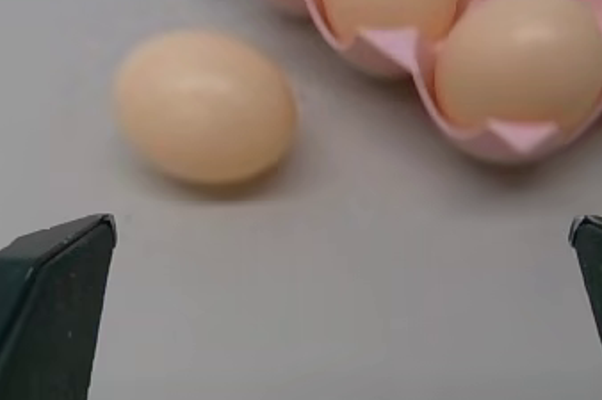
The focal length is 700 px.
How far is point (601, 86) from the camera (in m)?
0.164
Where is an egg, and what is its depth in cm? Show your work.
Location: (207, 107)
Endpoints: (114, 108), (296, 108)
Size in pixels = 296 − 114 = 182 px
Actual size ≈ 4.6 cm
Depth = focal length × actual size ÷ size in pixels = 700 × 4.6 ÷ 182 = 17.7 cm
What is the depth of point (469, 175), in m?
0.187
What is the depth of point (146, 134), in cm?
17.6
